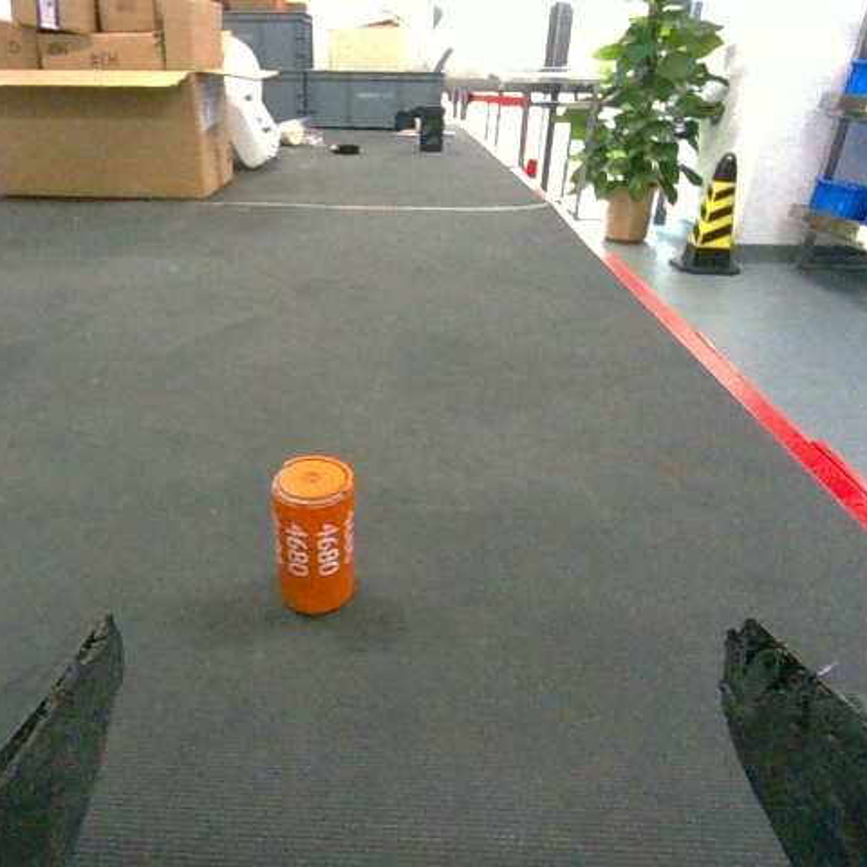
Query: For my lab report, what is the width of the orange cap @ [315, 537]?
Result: From the image, the width of the orange cap @ [315, 537] is estimated at 4.4 cm.
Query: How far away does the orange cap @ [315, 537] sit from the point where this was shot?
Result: The z-distance from the camera to the orange cap @ [315, 537] is 38.3 cm.
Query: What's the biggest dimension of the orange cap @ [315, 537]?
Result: Taking its longest dimension, the orange cap @ [315, 537] measures about 9.0 cm.
